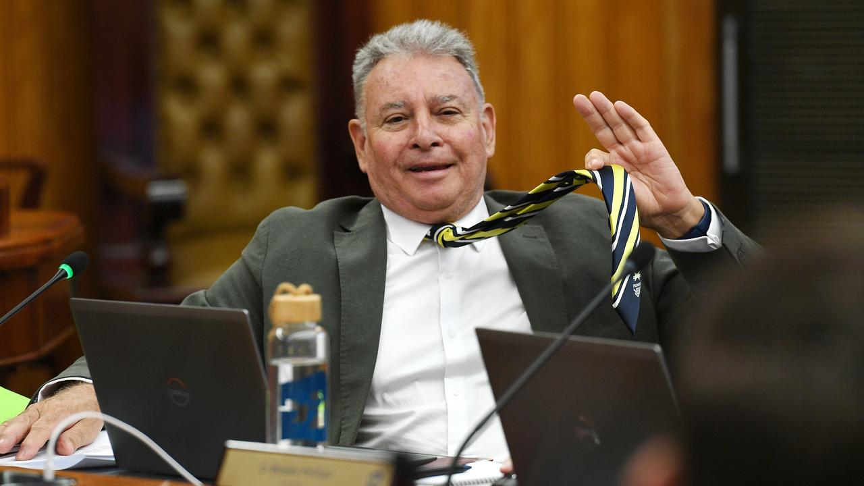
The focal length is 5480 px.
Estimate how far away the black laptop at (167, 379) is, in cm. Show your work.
Edges: (81, 359), (260, 359)
Real span ~ 19.4 cm
Apparent span = 260 - 81 = 179 px
Distance = focal length * real span / apparent span = 5480 * 19.4 / 179 = 593.9 cm
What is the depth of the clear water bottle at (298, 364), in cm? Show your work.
Edges: (298, 285), (297, 445)
Real span ~ 17.2 cm
Apparent span = sqrt((298 - 297)**2 + (445 - 285)**2) = 160 px
Distance = focal length * real span / apparent span = 5480 * 17.2 / 160 = 589.1 cm
